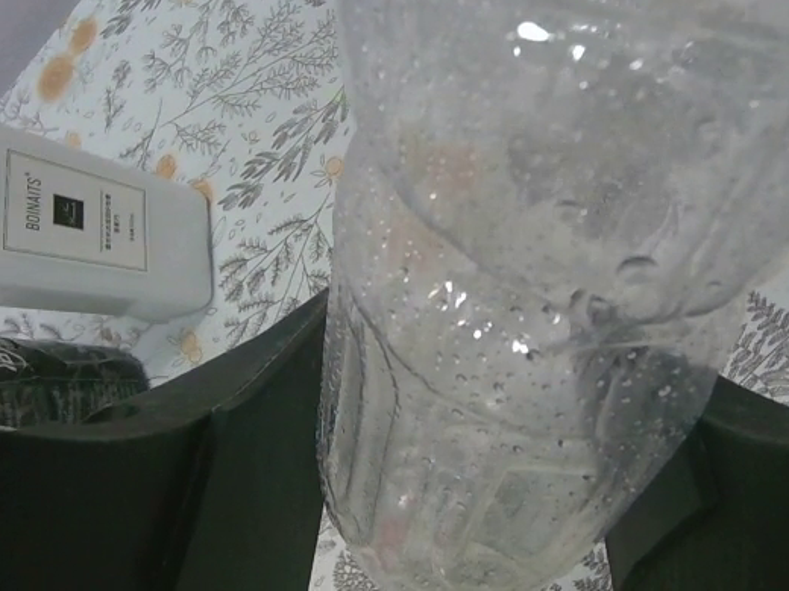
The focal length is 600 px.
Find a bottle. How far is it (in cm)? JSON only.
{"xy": [94, 235], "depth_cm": 28.8}
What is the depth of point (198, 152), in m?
0.384
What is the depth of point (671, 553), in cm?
8.6
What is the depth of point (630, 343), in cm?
8.7
